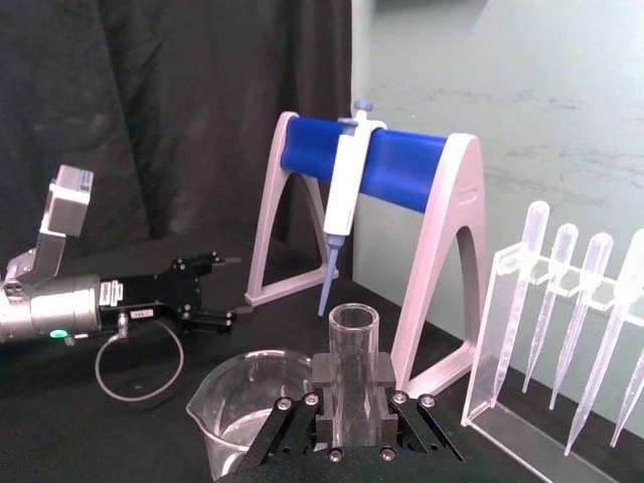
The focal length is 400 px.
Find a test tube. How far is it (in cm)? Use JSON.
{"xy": [352, 321], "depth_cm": 14.4}
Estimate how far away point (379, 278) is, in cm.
105.7
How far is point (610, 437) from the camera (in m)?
0.38
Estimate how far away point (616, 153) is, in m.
0.58
